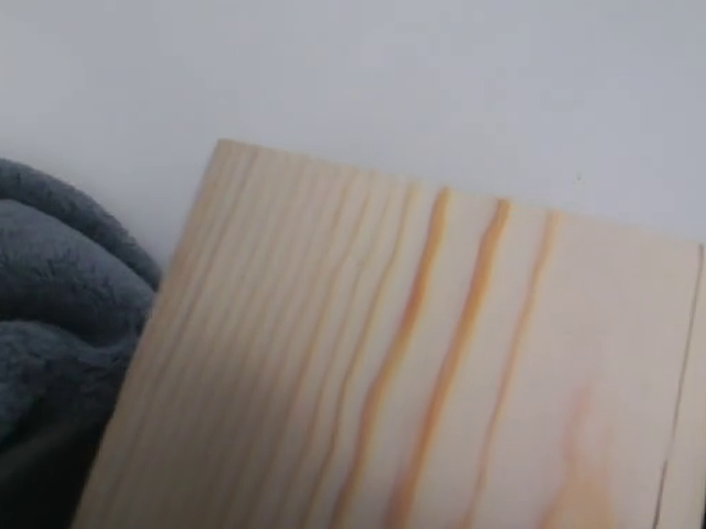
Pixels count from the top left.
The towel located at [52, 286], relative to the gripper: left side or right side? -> left
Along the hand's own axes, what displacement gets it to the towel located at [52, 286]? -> 7.9 cm to the left, 2.2 cm up, 5.1 cm forward
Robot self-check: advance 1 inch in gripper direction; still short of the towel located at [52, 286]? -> Yes
